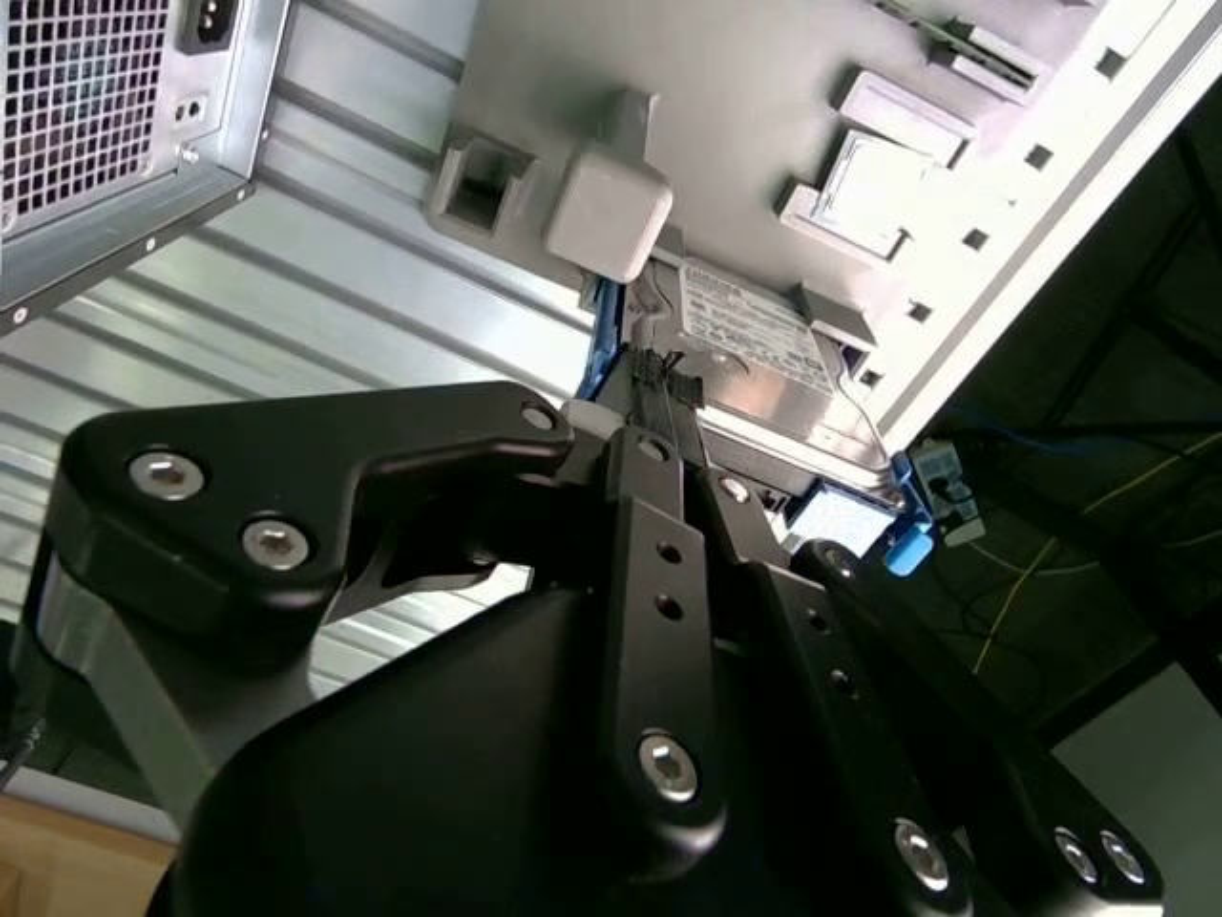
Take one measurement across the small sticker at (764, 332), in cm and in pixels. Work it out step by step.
Real size ≈ 6.0 cm
Opposite edges: (682, 296), (820, 357)
Apparent size = √((820 - 682)² + (357 - 296)²) = 151 px
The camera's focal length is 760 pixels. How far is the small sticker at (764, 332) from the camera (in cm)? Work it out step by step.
Depth = focal length · real size / apparent size = 760 · 6.0 / 151 = 30.2 cm
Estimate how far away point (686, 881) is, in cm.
6.3
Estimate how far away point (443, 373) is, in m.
0.389
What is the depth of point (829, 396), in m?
0.264
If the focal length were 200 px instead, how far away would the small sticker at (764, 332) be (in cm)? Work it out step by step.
Depth = focal length · real size / apparent size = 200 · 6.0 / 151 = 7.9 cm
